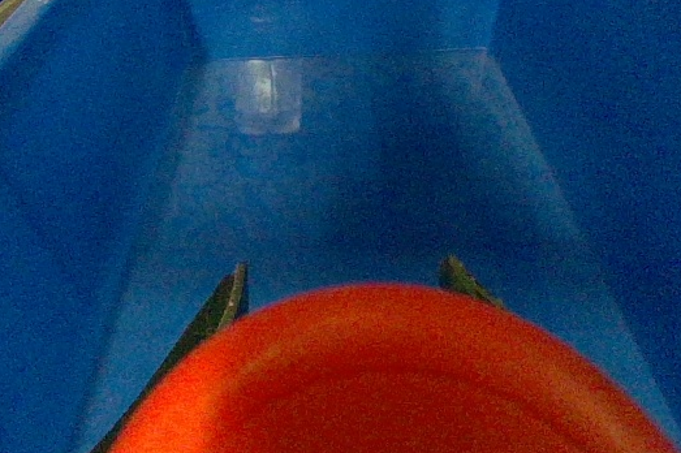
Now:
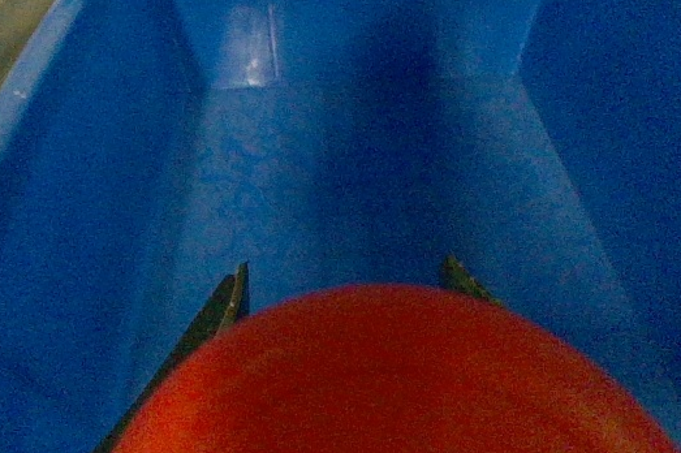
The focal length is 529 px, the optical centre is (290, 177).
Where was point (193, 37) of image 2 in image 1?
[196, 10]
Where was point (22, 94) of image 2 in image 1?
[44, 0]
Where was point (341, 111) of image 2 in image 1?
[328, 77]
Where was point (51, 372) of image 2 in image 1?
[55, 234]
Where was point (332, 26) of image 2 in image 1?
[320, 0]
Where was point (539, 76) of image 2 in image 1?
[508, 44]
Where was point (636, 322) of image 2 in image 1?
[585, 239]
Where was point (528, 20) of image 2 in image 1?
out of view
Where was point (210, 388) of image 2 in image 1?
on the gripper
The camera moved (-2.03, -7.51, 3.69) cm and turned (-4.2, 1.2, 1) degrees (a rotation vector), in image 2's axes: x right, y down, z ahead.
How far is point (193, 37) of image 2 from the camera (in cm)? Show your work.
In image 1: (196, 10)
Lens distortion: small
Corrected for the turn = (196, 10) rotated by (4.2, -1.2, -1) degrees = (179, -33)
Parallax in y = -33 - 37 = -70 px
Pixels from centre = -33 - 177 = -210 px
Depth = (focal length * move down - pixels from centre * move ahead) / parallax = (529 * (-7.51) - (-210) * 3.69) / (-70) = (-3972.79 - (-774.9)) / (-70) = -3197.89 / (-70) = 45.7 cm
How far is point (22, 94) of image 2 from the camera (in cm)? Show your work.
In image 1: (44, 0)
Lens distortion: small
Corrected for the turn = (44, 0) rotated by (4.2, -1.2, -1) degrees = (20, -42)
Parallax in y = -42 - 94 = -136 px
Pixels from centre = -42 - 177 = -219 px
Depth = (focal length * move down - pixels from centre * move ahead) / parallax = (529 * (-7.51) - (-219) * 3.69) / (-136) = (-3972.79 - (-808.11)) / (-136) = -3164.68 / (-136) = 23.3 cm
